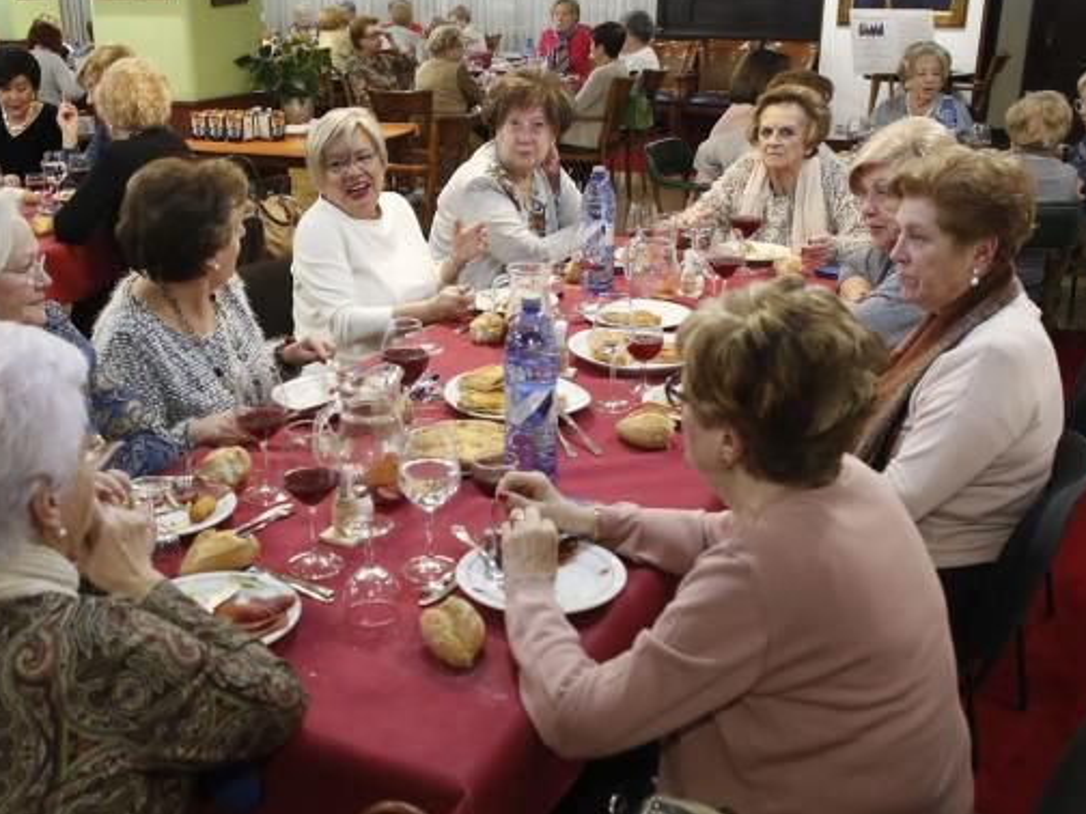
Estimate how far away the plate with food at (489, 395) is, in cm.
260.4
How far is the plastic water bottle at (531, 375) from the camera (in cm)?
217.8
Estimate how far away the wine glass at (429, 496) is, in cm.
190.7
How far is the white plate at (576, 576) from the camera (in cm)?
183.8
